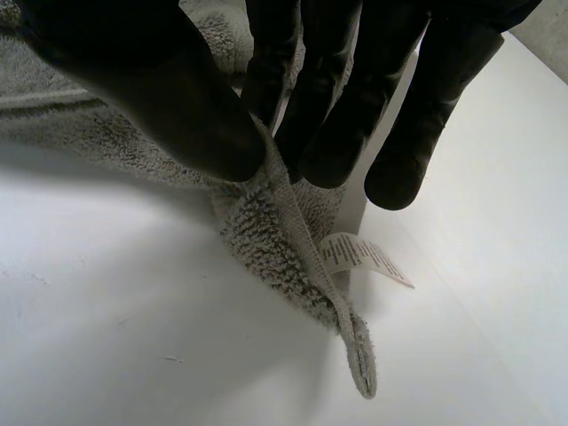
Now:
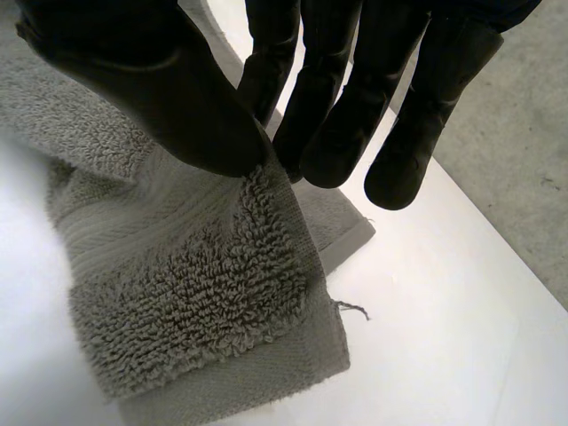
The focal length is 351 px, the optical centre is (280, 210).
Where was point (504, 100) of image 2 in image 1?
out of view
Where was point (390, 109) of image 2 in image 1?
[541, 62]
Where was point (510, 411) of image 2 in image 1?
out of view
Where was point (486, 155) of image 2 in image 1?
out of view
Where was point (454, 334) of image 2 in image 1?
out of view
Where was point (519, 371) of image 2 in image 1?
out of view
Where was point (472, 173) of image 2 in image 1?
out of view
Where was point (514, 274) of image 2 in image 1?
out of view
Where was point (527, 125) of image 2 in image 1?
out of view
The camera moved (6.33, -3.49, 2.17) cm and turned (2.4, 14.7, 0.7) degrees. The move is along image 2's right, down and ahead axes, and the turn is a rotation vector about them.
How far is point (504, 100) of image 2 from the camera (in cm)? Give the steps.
In image 1: out of view, so can't triangulate
Depth by eye: about 55.3 cm
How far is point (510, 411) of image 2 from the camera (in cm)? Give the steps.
In image 1: out of view, so can't triangulate
Depth by eye: about 32.5 cm
